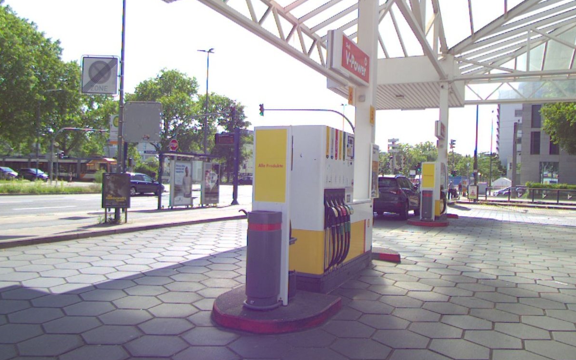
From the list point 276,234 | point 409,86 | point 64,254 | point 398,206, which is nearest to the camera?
point 276,234

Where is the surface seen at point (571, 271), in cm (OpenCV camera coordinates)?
(451, 141, 773)

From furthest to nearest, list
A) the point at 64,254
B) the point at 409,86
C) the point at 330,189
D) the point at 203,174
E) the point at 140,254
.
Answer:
the point at 203,174
the point at 409,86
the point at 140,254
the point at 64,254
the point at 330,189

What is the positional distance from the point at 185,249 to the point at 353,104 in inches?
152

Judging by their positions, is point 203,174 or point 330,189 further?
point 203,174

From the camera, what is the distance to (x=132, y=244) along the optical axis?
885 centimetres

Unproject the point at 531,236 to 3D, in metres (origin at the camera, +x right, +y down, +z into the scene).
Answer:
(6.12, 1.36, 12.20)

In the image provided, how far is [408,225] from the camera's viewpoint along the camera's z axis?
1363 centimetres

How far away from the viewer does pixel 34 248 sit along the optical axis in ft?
26.4

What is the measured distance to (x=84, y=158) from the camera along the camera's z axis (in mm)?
65795

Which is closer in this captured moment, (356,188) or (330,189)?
(330,189)

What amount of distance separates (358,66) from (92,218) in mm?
10110

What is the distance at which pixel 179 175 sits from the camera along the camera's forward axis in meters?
20.0

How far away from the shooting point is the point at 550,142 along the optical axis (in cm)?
7240

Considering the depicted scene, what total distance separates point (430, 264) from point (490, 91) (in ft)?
55.2

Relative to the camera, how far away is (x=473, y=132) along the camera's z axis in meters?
32.9

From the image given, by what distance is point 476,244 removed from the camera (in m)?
10.3

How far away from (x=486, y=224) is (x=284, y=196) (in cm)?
1120

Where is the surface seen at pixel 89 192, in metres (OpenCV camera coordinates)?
(-12.26, 0.74, 28.71)

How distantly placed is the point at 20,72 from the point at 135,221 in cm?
4698

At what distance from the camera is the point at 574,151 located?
59995mm

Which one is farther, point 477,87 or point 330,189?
point 477,87

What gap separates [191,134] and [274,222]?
247ft
